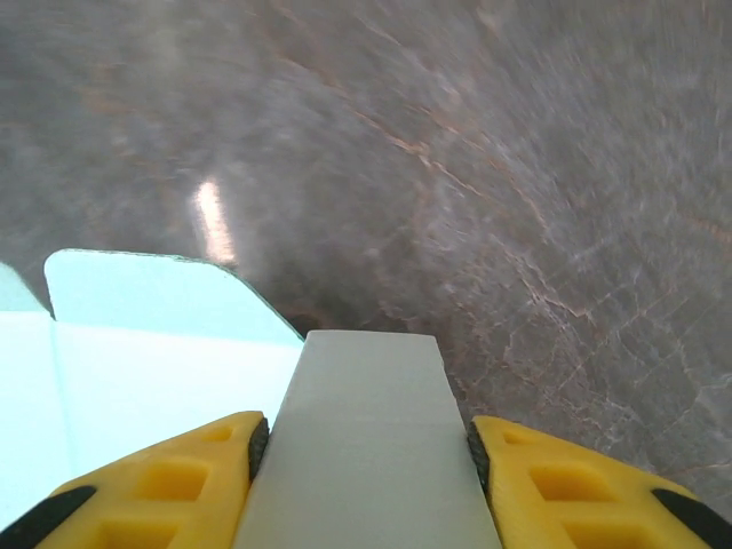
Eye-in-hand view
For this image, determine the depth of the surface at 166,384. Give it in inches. 6.1 inches.
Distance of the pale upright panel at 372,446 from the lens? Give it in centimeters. 8.1 centimeters.
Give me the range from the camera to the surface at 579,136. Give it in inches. 7.9 inches.
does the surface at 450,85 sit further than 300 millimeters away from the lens No.
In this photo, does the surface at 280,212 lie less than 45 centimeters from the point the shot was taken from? Yes.
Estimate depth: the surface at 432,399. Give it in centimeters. 10.2 centimeters.
